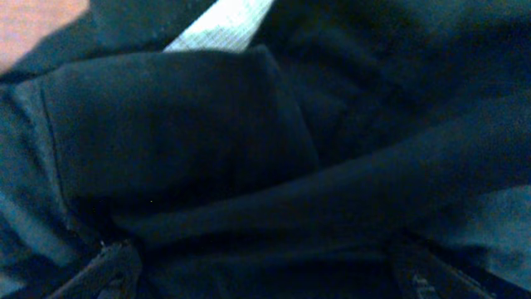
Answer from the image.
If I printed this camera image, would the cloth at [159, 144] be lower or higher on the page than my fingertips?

higher

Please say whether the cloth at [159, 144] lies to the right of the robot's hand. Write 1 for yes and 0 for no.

0

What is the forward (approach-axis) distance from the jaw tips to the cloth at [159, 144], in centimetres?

1.3

